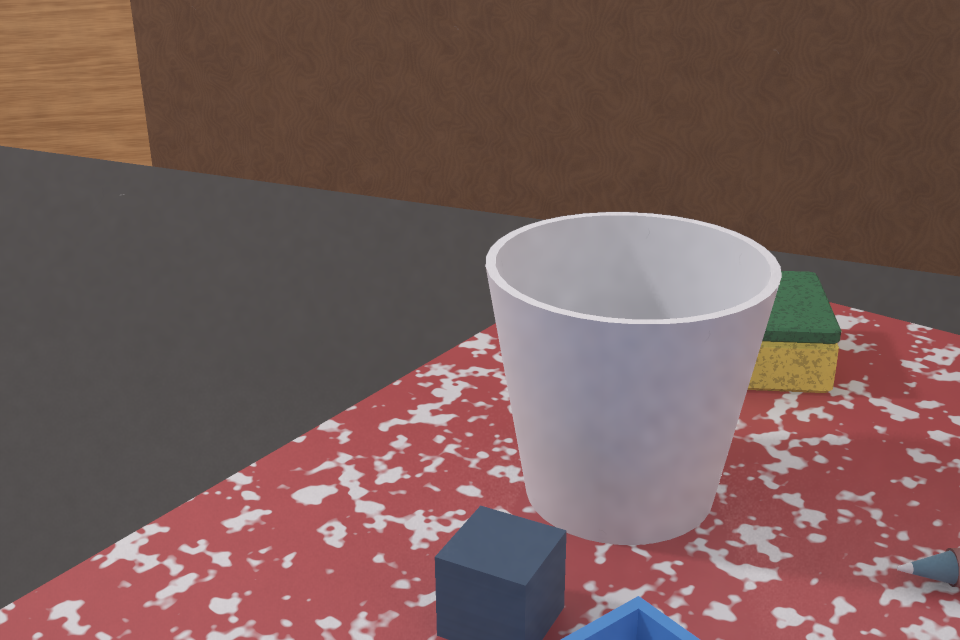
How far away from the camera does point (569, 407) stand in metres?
0.322

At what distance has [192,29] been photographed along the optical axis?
0.917 m

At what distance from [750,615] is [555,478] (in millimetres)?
68

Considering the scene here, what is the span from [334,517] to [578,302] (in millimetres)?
107

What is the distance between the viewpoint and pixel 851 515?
35.9 cm

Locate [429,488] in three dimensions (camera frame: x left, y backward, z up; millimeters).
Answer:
(17, -374, -56)

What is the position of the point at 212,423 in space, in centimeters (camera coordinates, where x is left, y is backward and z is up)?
(9.8, -41.4, -3.8)

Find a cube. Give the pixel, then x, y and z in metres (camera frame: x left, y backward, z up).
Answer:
(500,578), at (-0.005, -0.290, -0.066)

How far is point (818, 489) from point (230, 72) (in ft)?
2.235

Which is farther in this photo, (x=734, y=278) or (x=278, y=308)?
(x=278, y=308)

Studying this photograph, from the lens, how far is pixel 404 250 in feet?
1.864

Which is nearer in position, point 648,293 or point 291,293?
point 648,293

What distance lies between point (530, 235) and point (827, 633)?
149 mm

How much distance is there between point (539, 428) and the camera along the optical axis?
0.336 m

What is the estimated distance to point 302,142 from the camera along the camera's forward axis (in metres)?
0.919

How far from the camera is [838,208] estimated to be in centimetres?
77.0

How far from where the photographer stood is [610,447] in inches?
12.78

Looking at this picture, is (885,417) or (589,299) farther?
(885,417)
